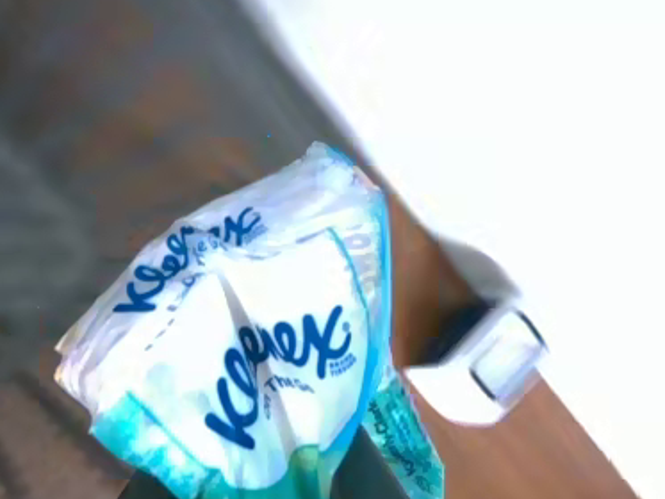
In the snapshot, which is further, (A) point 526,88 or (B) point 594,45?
(A) point 526,88

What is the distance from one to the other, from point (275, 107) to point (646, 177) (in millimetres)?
306

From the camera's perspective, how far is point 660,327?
560 mm

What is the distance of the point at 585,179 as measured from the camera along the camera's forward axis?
18.59 inches

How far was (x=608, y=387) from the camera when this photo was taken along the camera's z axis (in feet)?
2.26

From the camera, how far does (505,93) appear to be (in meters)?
0.45

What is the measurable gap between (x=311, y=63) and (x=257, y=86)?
0.06m

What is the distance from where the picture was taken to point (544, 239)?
555 millimetres

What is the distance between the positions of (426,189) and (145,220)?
11.17 inches

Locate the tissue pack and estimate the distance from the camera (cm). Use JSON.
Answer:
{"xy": [252, 353], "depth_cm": 7.6}

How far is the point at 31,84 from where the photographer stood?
0.40 metres

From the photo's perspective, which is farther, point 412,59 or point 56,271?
point 412,59

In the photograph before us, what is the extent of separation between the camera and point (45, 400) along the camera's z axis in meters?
0.41

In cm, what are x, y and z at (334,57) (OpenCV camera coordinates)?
(0.0, -17.4, 52.2)

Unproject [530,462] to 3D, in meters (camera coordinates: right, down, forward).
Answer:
(0.242, 0.263, 0.753)

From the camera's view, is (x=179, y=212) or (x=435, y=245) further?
(x=435, y=245)

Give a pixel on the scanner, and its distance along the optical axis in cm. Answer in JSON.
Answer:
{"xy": [492, 362], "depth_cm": 60.2}

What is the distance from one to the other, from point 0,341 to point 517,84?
40.8 cm

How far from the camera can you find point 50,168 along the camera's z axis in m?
0.40
